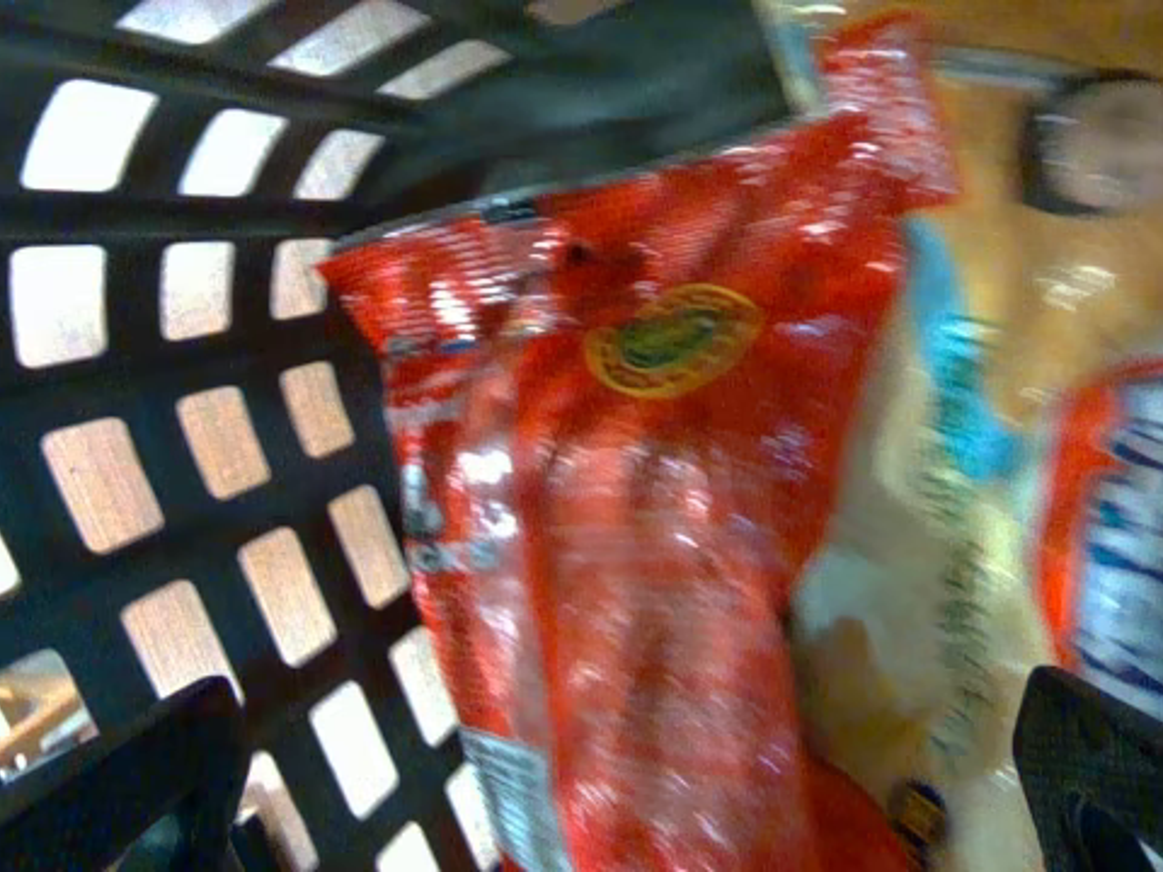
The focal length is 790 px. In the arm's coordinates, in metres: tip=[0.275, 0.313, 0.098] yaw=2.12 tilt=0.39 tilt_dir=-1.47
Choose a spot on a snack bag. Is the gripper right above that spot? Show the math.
Snack bag: at (621, 340)
Where the gripper would land: (696, 606)
Offset right in the picture ≈ -0.021 m
Offset up in the picture ≈ 0.036 m
Picture right, in the arm's axes = (cos(yaw), sin(yaw)) = (cos(2.12), sin(2.12)) = (-0.522, 0.853)
Picture up, in the arm's axes = (-sin(yaw), cos(yaw)) = (-0.853, -0.522)
Move = offset right × picture right + offset up × picture up = -0.021 × (-0.522, 0.853) + 0.036 × (-0.853, -0.522) = (-0.020, -0.037) m
Goal = tip + move = (0.275, 0.313) + (-0.020, -0.037) = (0.255, 0.276) m
Length of the move = √((-0.020)² + (-0.037)²) = 0.042 m
Lined up (within 0.02 m)? 0.042 ≥ 0.02, so no
